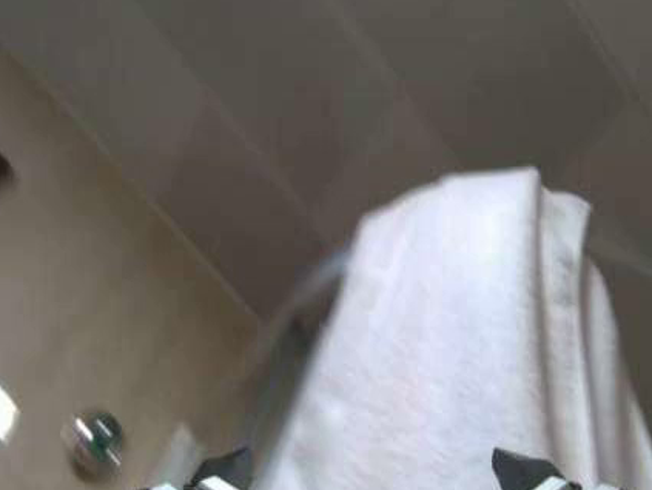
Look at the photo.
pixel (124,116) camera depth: 123.8 centimeters
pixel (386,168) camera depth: 107.4 centimeters
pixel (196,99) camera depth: 116.5 centimeters
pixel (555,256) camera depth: 48.4 centimeters
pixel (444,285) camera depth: 45.2 centimeters
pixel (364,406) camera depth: 37.4 centimeters
